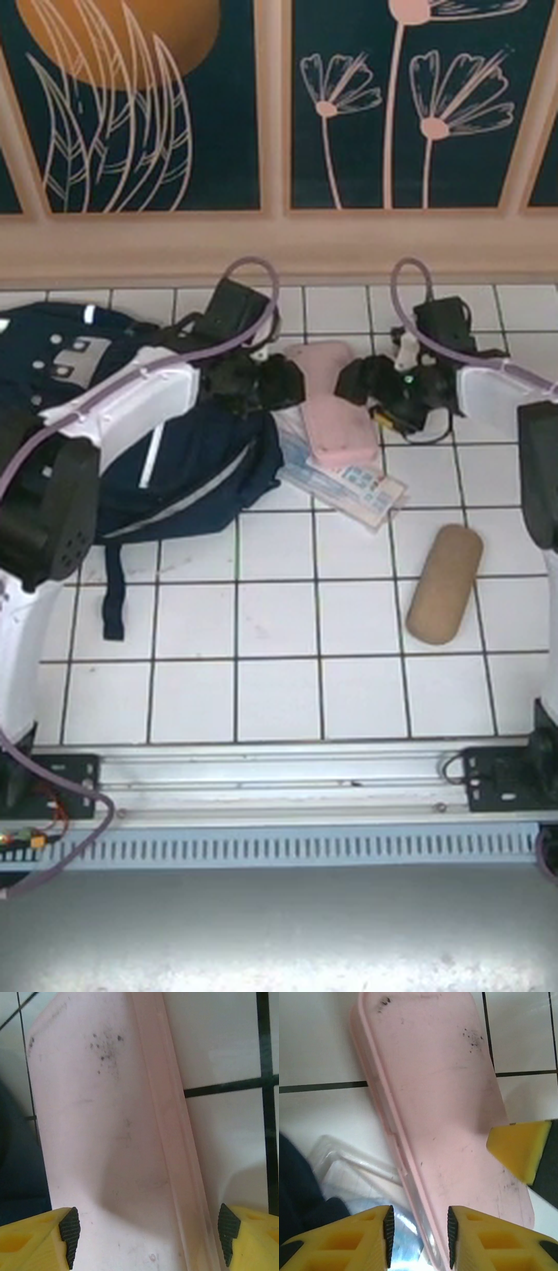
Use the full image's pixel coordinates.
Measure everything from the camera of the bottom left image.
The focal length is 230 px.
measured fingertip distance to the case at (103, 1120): 0.044m.
